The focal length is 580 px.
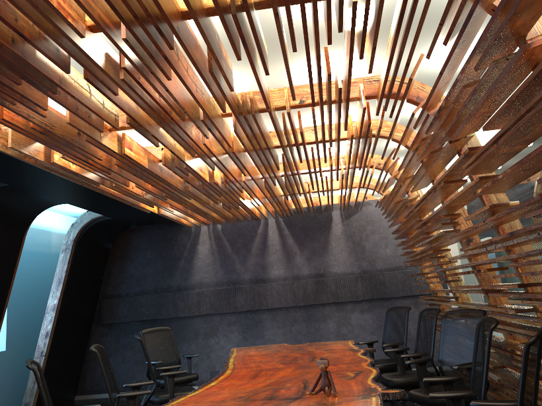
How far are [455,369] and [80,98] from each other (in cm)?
373

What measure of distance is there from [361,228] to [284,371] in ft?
18.5

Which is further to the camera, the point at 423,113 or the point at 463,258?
the point at 463,258

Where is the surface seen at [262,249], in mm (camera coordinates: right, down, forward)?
(-159, 863, 11216)

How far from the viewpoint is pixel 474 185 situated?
4.21 m

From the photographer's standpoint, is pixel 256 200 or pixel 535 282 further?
pixel 256 200

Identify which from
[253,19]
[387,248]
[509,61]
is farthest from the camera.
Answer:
[387,248]

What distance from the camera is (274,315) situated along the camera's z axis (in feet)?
36.2

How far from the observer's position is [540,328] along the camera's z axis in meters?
4.51

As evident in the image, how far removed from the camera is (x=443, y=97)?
4.87 metres

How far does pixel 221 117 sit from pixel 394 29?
2.04m

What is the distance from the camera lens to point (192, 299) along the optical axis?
1120 centimetres

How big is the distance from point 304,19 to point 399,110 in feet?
6.53

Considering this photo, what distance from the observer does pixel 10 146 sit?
4.80 meters

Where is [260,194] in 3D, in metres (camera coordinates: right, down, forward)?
(-0.16, -0.14, 9.01)

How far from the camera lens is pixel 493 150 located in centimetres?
350

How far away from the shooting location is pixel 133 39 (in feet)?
10.3

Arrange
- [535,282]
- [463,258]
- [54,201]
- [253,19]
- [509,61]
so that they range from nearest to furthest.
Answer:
1. [509,61]
2. [253,19]
3. [535,282]
4. [463,258]
5. [54,201]

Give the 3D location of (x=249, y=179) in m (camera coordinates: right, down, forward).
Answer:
(-0.29, -0.32, 7.79)

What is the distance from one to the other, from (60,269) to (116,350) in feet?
7.29

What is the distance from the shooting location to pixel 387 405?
8094 mm

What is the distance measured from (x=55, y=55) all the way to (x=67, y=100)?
0.78 meters

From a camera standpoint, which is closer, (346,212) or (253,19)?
(253,19)
